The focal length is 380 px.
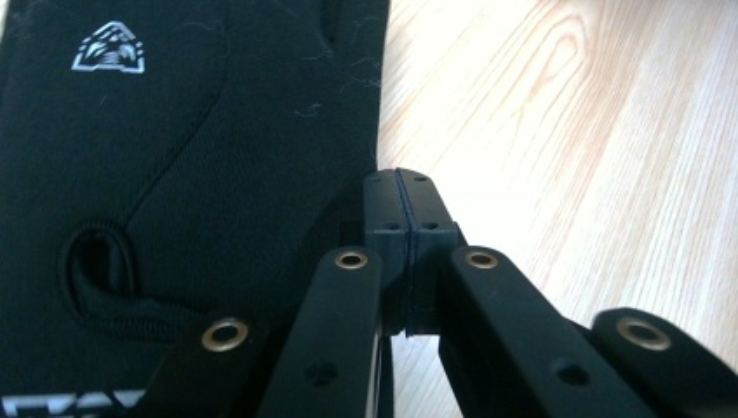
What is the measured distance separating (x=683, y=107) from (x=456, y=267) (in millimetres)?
176

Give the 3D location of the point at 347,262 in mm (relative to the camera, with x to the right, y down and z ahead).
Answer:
(-5, 11, 78)

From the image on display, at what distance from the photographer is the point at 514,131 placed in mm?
147

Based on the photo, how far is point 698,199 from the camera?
0.161 meters

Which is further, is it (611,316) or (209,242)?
(209,242)

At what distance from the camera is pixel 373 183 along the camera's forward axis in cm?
10.6

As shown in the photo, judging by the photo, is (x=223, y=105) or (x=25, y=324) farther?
(x=223, y=105)

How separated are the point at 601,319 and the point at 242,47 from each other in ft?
0.365

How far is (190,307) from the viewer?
92mm

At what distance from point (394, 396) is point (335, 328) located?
0.197 feet

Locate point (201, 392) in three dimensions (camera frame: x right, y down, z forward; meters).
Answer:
(-0.022, 0.024, 0.050)

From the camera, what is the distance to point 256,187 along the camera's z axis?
0.334 ft

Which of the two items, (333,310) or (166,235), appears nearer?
(333,310)

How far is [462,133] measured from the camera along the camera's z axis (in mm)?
141

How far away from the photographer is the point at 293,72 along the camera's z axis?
11.5 cm

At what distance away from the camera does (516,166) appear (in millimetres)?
143

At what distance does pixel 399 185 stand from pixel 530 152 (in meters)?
0.070

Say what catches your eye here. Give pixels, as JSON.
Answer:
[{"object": "small white logo", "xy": [108, 49]}]
